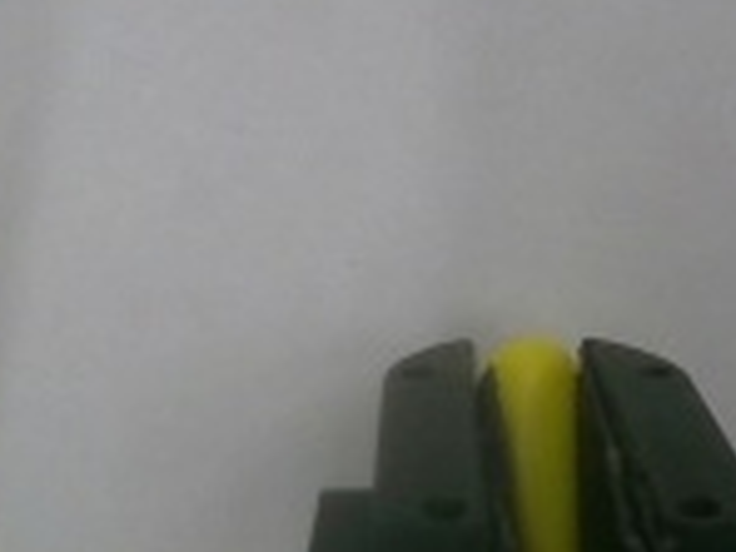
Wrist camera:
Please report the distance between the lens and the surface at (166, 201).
I'd estimate 12.4 centimetres.
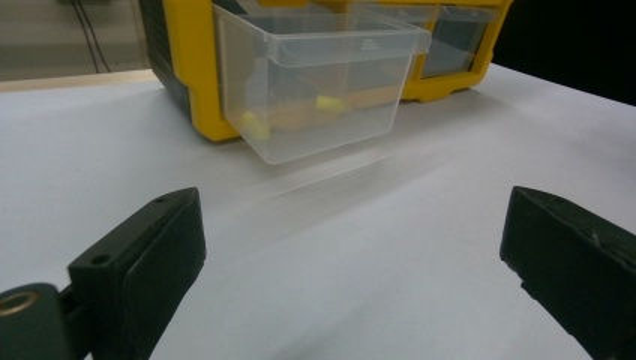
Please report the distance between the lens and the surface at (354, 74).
I'd estimate 20.7 centimetres.
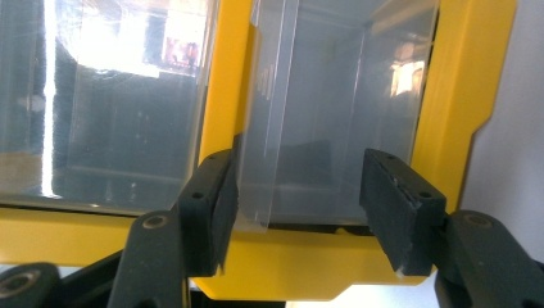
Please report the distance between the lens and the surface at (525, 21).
I'd estimate 11.0 centimetres.
